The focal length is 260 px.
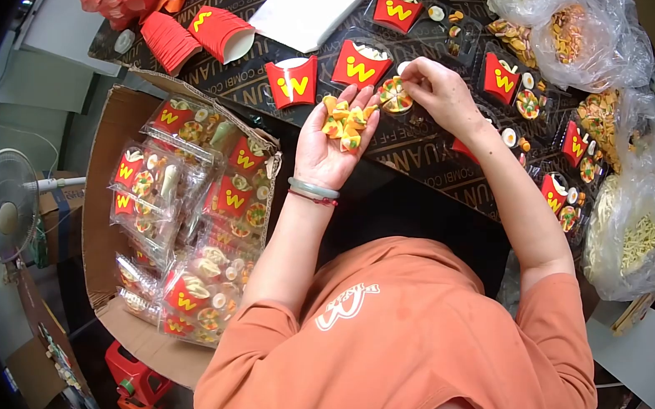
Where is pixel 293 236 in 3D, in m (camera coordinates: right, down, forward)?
(-0.042, 0.039, 0.309)

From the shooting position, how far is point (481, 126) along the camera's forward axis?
10.16 inches

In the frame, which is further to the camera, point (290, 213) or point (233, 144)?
point (233, 144)

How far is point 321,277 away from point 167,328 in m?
0.46

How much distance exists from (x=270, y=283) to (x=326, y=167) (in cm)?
16.5

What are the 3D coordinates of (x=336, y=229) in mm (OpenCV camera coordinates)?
(20, 56, 576)

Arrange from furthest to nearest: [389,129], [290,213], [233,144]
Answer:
1. [233,144]
2. [389,129]
3. [290,213]

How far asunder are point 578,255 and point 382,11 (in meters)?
0.68

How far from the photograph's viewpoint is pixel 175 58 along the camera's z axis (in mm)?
345

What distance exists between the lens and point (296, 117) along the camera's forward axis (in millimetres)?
380

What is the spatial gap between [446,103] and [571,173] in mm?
373

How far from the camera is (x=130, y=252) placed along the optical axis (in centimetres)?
63.4

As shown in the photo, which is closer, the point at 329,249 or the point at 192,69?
the point at 192,69

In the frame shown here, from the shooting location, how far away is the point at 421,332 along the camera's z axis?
194 millimetres

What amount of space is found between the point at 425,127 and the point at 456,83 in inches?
4.36

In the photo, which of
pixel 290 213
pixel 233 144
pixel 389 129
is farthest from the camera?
pixel 233 144

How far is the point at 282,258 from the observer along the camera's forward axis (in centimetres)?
31.6

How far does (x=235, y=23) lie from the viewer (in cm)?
33.5

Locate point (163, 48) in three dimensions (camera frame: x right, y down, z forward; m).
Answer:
(-0.329, -0.295, 0.347)

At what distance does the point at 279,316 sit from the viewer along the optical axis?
28.5 cm

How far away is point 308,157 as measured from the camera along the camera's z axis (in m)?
0.31

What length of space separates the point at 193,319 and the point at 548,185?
78.7 cm
